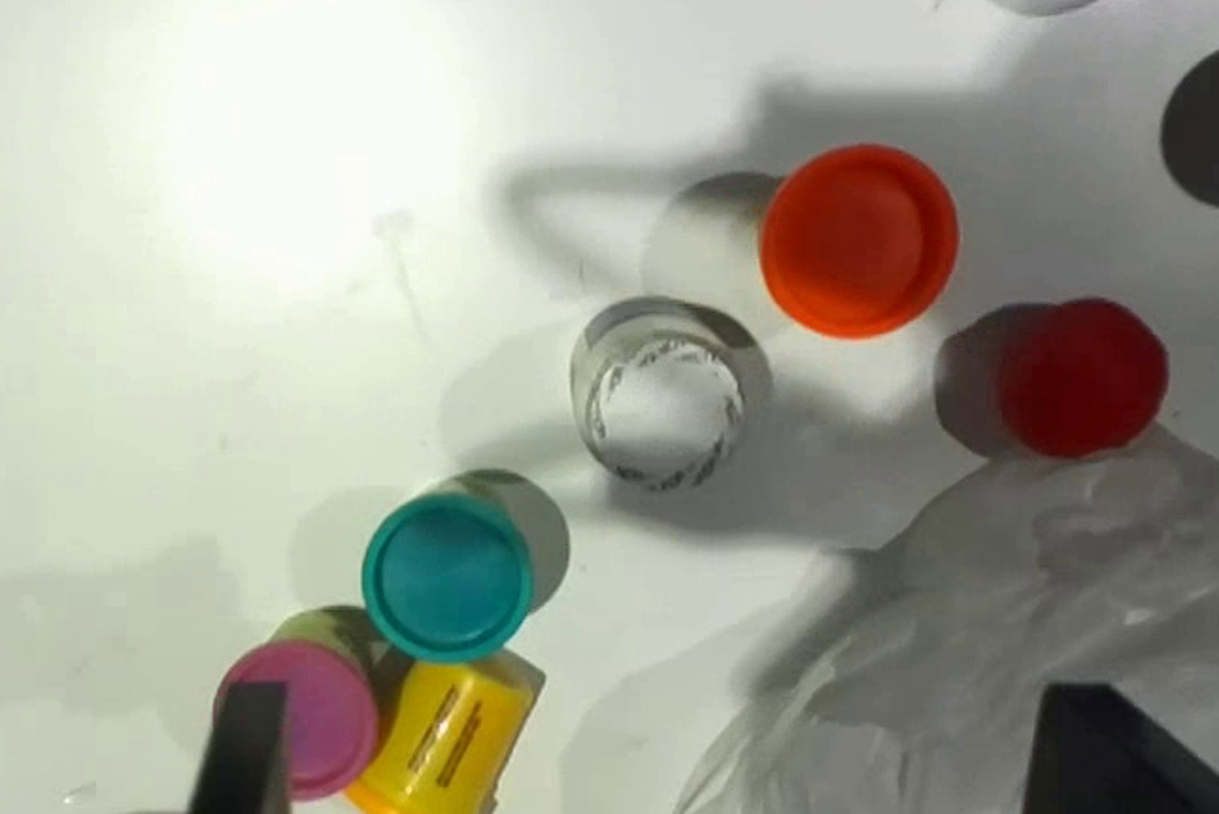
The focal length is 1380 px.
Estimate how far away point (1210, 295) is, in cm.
41.8
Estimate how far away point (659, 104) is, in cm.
42.0
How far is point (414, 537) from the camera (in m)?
0.41
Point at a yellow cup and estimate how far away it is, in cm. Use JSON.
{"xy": [461, 707], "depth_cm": 43.4}
